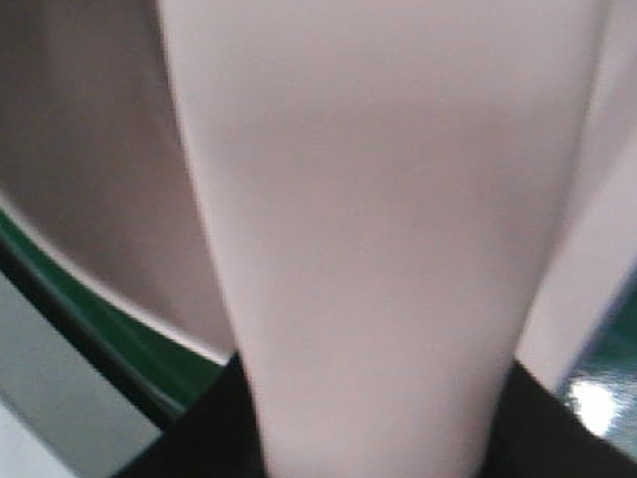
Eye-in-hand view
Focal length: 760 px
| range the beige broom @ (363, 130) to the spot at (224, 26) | 1.7 centimeters |
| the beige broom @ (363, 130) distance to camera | 7.4 centimeters |
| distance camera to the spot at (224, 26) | 7.3 centimeters |
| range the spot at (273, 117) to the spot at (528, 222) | 3.0 centimeters |
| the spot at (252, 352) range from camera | 9.9 centimeters |
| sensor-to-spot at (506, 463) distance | 7.5 centimeters |
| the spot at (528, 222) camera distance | 8.2 centimeters |
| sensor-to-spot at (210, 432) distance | 8.3 centimeters |
